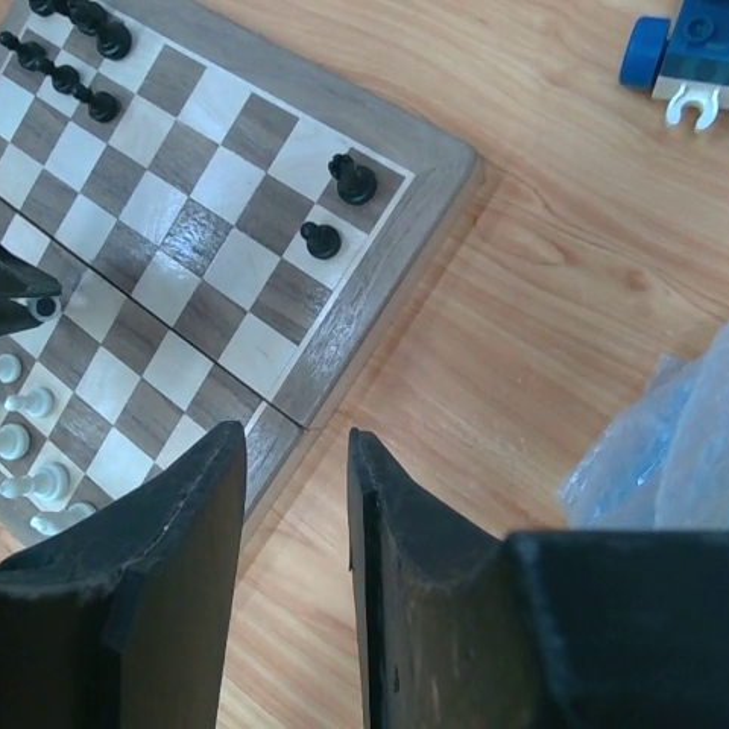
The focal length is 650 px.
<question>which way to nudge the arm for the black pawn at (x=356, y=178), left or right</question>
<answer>With respect to the fingers, the black pawn at (x=356, y=178) is located on the right.</answer>
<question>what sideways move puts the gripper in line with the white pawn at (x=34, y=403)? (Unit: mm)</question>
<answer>Measured sideways from the fingers, the position of the white pawn at (x=34, y=403) is 144 mm left.</answer>
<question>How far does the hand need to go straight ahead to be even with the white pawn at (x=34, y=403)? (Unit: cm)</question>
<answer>Counting only the direction the gripper points, the white pawn at (x=34, y=403) is ahead of the jaw tips by 11.8 cm.</answer>
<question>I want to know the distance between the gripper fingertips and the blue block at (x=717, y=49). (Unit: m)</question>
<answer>The blue block at (x=717, y=49) sits 0.214 m from the gripper's fingertips.</answer>
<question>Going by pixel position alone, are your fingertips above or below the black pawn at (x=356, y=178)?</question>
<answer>The fingertips appear below the black pawn at (x=356, y=178) in the picture.</answer>
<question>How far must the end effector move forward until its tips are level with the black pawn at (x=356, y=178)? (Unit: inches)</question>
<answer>The approach-axis offset between the TCP and the black pawn at (x=356, y=178) is 6.3 in.</answer>
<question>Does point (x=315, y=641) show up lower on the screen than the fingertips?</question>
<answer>Yes.</answer>
